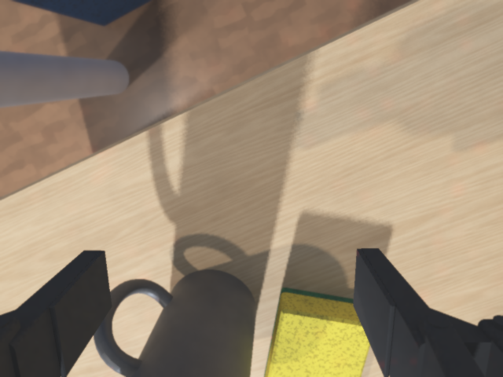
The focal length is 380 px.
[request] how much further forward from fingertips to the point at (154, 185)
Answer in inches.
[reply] 5.5
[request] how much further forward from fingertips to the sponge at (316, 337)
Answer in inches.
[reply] 4.1
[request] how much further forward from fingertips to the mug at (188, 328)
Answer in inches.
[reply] 2.7
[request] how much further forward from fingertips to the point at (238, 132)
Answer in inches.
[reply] 5.3
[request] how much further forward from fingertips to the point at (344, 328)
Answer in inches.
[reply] 4.0
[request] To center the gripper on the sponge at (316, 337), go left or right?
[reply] right
